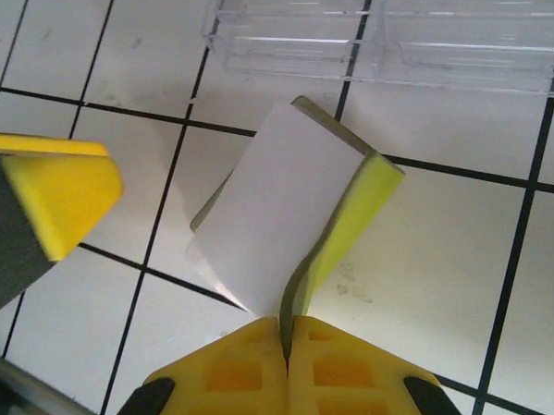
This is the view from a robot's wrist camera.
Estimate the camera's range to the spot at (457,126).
18.4 cm.
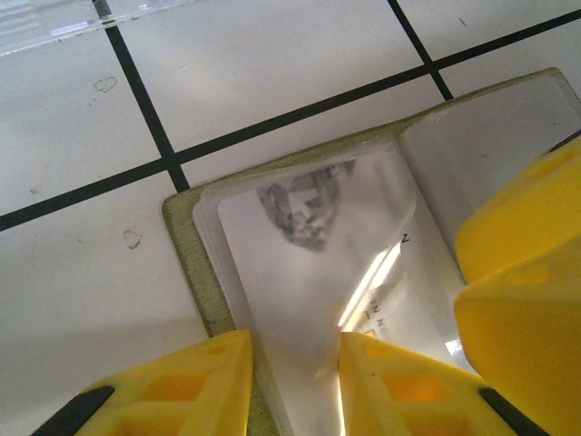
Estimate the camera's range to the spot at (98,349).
9.1 cm.
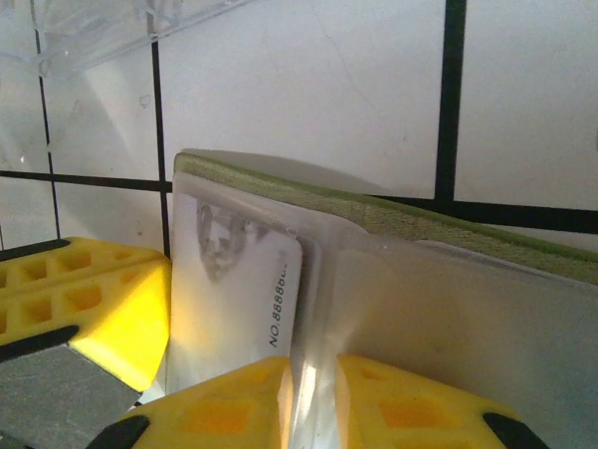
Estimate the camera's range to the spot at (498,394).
7.4 cm.
